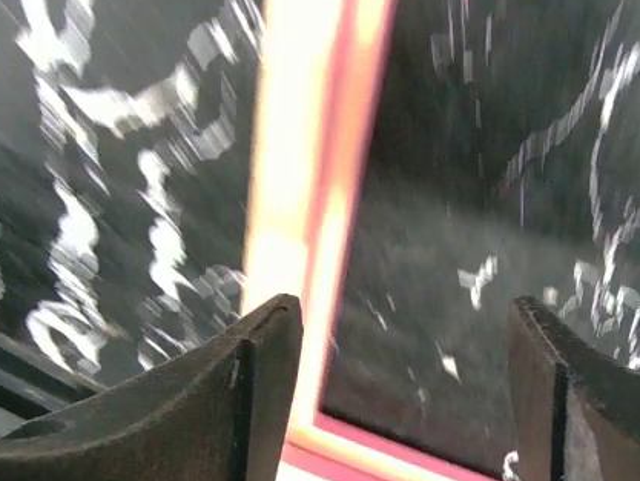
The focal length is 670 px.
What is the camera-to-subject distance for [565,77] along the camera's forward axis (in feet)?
0.464

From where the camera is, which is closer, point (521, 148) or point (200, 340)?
point (521, 148)

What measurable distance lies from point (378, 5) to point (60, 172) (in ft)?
0.407

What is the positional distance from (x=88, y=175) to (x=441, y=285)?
11.5 centimetres

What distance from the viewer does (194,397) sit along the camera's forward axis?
0.091 metres

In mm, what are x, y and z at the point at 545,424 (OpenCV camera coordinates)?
(35, 29, 100)

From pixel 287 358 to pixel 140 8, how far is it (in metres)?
0.100

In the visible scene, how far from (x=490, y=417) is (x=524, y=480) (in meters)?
0.085

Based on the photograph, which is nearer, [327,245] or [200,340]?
[327,245]

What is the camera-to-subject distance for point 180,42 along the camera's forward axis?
0.591 ft

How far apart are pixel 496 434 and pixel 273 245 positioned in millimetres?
94

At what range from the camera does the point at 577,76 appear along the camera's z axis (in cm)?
14.0

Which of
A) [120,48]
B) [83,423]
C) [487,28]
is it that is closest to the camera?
[83,423]

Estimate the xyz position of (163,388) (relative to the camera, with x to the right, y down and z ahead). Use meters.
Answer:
(-0.021, 0.020, 0.096)

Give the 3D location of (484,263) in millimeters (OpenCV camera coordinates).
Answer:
(45, 6, 177)

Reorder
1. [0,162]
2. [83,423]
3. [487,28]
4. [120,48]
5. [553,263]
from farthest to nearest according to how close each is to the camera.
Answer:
[0,162], [120,48], [553,263], [487,28], [83,423]

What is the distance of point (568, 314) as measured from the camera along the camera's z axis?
174 mm

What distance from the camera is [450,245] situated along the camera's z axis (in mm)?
179

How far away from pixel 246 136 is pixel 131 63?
0.120ft

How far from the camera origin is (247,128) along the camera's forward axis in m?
0.186

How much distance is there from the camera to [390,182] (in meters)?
0.176

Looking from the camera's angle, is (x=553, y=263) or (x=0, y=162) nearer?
(x=553, y=263)

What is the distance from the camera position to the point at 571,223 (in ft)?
0.525
